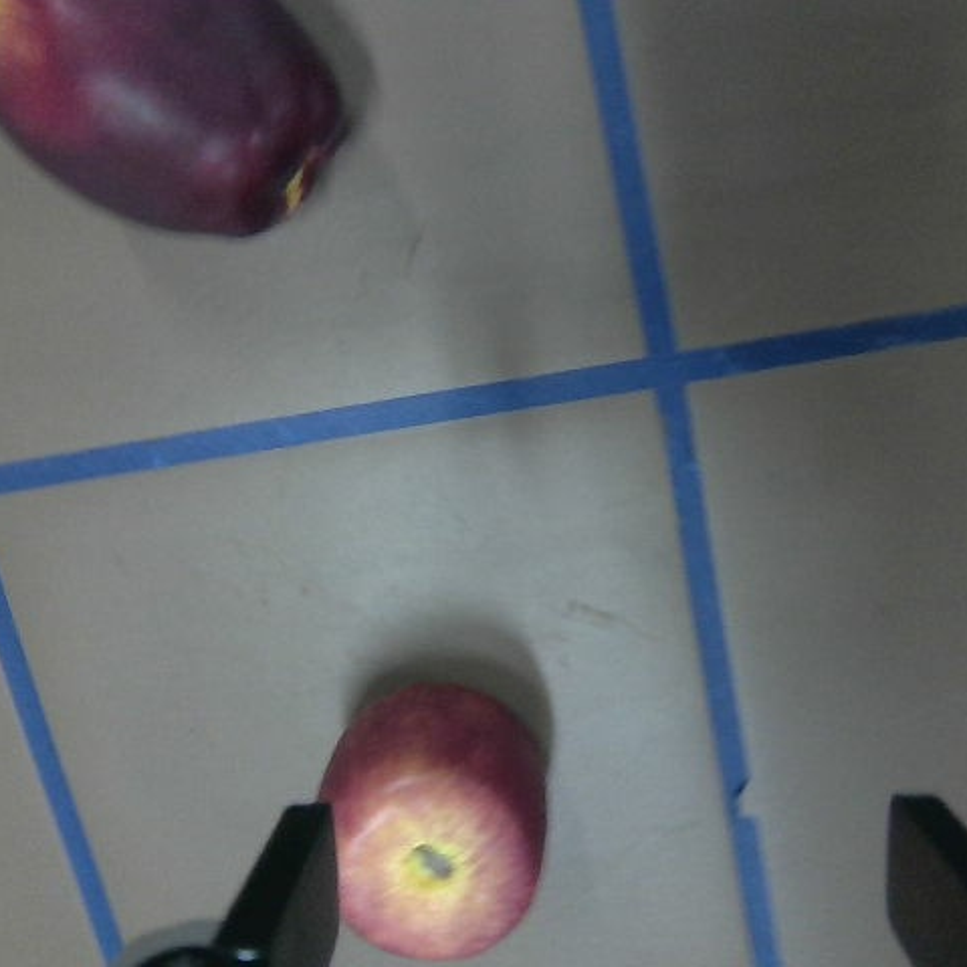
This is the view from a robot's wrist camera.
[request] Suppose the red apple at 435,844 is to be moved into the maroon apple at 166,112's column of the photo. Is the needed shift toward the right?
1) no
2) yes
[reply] 1)
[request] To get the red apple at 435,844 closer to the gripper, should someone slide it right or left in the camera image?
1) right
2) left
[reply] 1)
